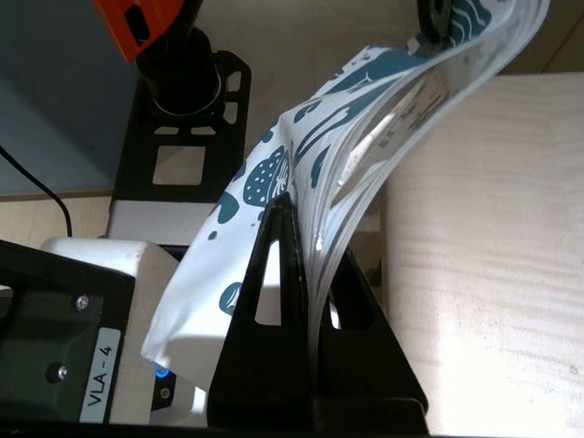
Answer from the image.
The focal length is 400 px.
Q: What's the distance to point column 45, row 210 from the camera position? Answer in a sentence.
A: Seen from the camera, point column 45, row 210 lies at a depth of 123.9 centimeters.
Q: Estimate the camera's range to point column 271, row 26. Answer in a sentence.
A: The distance between the lens and point column 271, row 26 is 149.5 centimeters.
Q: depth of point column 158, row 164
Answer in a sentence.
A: Point column 158, row 164 appears at a camera distance of 47.5 centimeters.
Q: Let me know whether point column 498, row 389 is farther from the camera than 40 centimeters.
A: No.
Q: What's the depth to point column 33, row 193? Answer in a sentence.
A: The camera sees point column 33, row 193 at a depth of 124.1 centimeters.
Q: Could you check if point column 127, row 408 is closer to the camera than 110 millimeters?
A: No.
